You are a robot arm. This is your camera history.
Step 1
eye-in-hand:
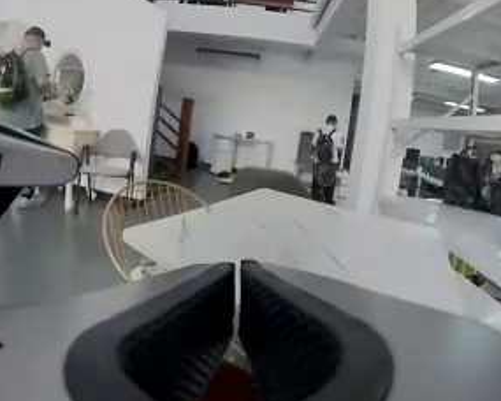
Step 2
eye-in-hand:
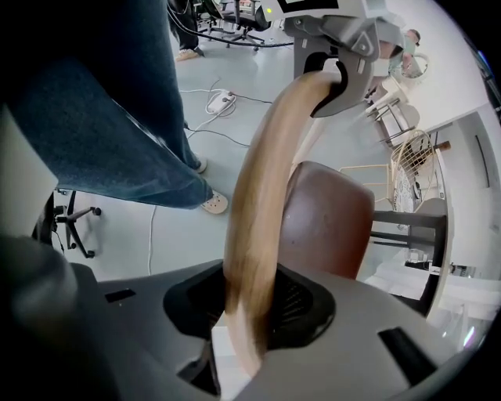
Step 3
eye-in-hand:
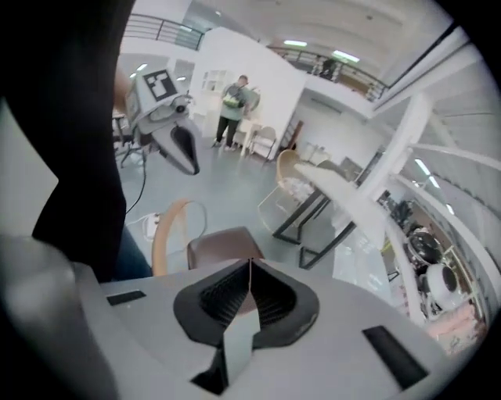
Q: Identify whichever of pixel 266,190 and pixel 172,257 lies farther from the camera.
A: pixel 266,190
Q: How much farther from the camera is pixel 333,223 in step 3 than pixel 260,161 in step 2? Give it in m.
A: 1.62
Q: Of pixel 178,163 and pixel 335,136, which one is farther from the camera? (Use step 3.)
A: pixel 335,136
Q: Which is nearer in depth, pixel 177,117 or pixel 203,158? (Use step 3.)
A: pixel 177,117
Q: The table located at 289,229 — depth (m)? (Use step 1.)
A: 0.75
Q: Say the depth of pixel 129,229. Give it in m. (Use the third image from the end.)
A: 0.61
